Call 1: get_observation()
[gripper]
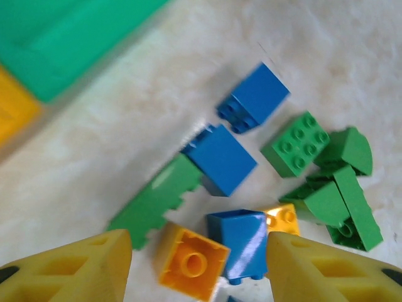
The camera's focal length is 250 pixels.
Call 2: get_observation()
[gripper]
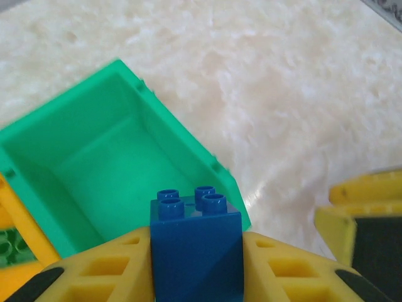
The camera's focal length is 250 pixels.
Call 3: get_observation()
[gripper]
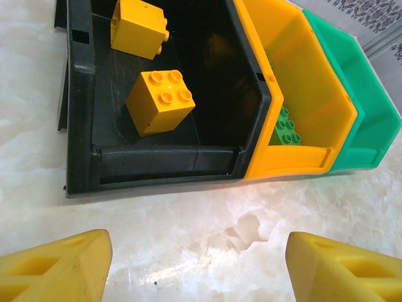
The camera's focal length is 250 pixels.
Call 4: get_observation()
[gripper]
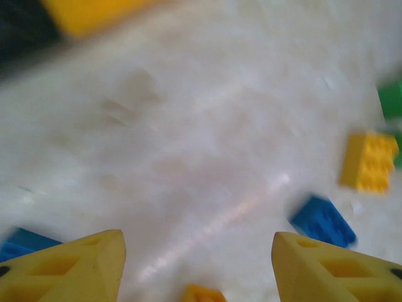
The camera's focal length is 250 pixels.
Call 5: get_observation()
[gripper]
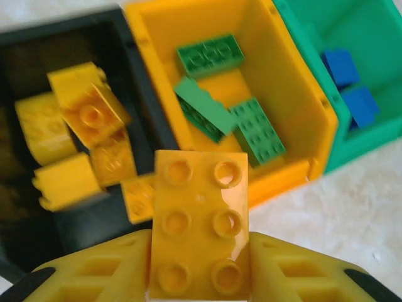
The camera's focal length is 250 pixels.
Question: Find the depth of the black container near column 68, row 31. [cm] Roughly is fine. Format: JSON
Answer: {"value_cm": 17}

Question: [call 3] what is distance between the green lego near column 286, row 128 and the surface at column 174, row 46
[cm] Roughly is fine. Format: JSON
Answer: {"value_cm": 15}

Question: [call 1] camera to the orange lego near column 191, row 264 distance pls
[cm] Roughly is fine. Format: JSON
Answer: {"value_cm": 14}

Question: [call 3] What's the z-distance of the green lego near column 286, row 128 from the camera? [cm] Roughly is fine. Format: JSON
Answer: {"value_cm": 26}

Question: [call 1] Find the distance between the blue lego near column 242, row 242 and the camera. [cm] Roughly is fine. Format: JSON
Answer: {"value_cm": 16}

